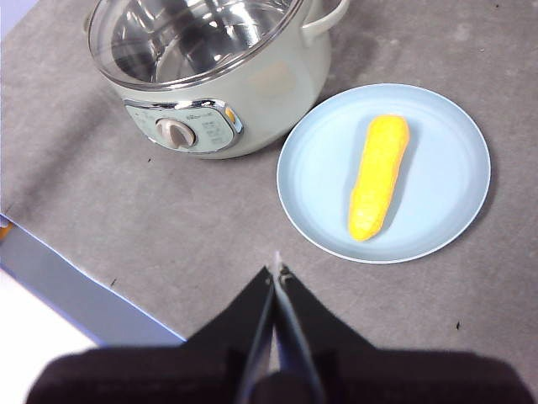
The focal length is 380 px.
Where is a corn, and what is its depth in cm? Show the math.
Location: (379, 177)
Edge pixels: (360, 241), (393, 115)
Span in pixels = sqrt((393 - 360)^2 + (241 - 115)^2) = 130 px
Physical span: about 12.7 cm
Depth = focal length * physical span / span in pixels = 380 * 12.7 / 130 = 37.1 cm
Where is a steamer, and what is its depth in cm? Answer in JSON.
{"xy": [252, 92], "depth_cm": 34.3}
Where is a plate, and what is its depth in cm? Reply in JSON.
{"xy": [454, 227], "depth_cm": 33.6}
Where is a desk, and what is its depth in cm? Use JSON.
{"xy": [126, 219], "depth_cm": 45.2}
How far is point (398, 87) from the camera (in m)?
0.40
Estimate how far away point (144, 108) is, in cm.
34.1
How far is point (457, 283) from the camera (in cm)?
32.7
